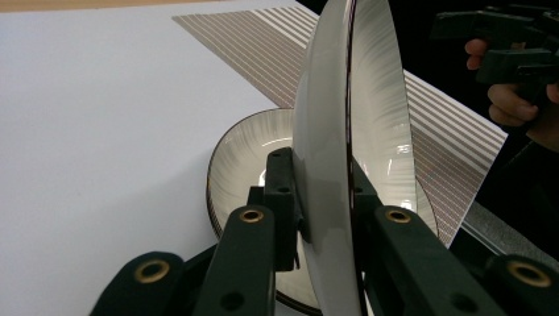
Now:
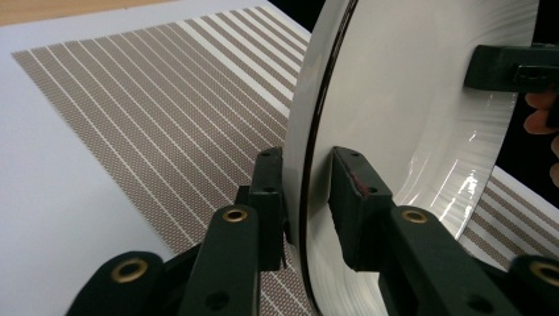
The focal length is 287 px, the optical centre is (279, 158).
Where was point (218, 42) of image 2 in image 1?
[276, 23]
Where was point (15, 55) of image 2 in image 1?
[174, 19]
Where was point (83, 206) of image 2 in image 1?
[227, 81]
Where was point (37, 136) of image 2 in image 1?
[196, 52]
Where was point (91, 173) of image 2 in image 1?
[226, 69]
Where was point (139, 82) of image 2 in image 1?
[238, 36]
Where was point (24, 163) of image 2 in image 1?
[194, 61]
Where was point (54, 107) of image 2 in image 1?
[199, 41]
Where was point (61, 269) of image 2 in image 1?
[225, 100]
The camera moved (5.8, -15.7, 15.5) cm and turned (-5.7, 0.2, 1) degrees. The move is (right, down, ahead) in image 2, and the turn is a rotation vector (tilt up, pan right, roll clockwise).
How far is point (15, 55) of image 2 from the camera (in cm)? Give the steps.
Same point in image 1: (174, 19)
Lens distortion: small
Corrected for the turn = (174, 19) rotated by (5.7, -0.2, -1) degrees = (164, -16)
Parallax in x = 164 - 15 = 149 px
Pixels from centre = 164 - 279 = -115 px
Depth = (focal length * move right - pixels from centre * move ahead) / parallax = (287 * 5.8 - (-115) * 15.5) / 149 = (1664.6 - (-1782.5)) / 149 = 3447.1 / 149 = 23.1 cm
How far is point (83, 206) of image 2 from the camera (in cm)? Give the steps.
Same point in image 1: (227, 81)
Lens distortion: small
Corrected for the turn = (227, 81) rotated by (5.7, -0.2, -1) degrees = (223, 50)
Parallax in y = 50 - 206 = -156 px
Pixels from centre = 50 - 158 = -108 px
Depth = (focal length * move down - pixels from centre * move ahead) / parallax = (287 * (-15.7) - (-108) * 15.5) / (-156) = (-4505.9 - (-1674)) / (-156) = -2831.9 / (-156) = 18.2 cm
